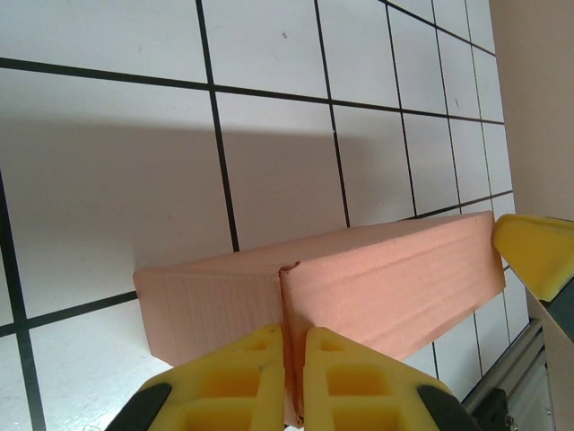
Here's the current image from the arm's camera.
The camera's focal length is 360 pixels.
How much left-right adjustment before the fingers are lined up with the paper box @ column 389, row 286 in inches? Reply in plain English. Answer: The lateral move that lines the hand up with the paper box is 1.3in to the right.
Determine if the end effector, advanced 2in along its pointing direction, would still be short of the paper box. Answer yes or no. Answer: no
